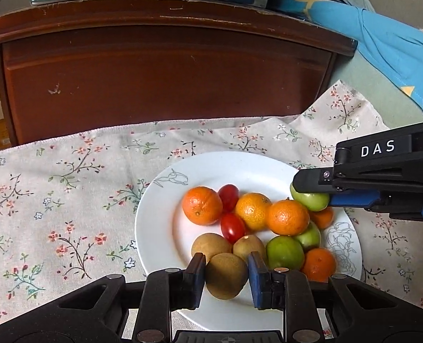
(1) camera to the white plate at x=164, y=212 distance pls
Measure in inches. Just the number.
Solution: 8.6
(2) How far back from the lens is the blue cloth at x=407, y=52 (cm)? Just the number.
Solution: 24.8
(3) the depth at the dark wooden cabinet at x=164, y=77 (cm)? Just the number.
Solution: 29.1
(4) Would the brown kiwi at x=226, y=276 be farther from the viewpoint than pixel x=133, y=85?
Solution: No
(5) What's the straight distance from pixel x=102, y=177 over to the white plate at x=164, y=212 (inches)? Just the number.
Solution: 3.2
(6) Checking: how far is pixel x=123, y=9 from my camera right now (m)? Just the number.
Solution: 0.209
